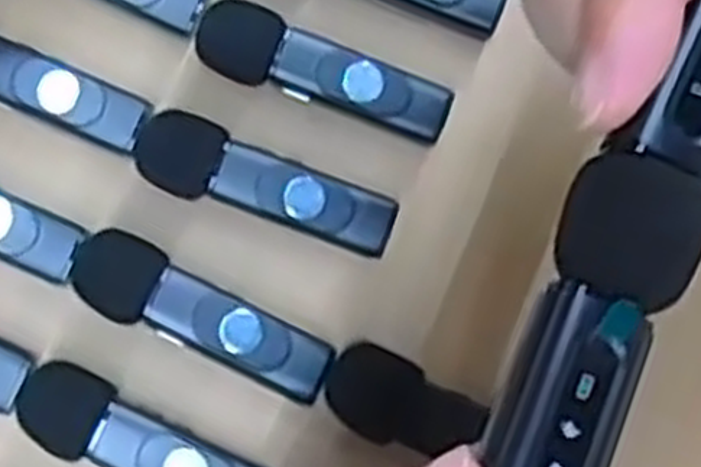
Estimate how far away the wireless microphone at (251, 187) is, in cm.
27.1
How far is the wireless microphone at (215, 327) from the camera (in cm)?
26.3
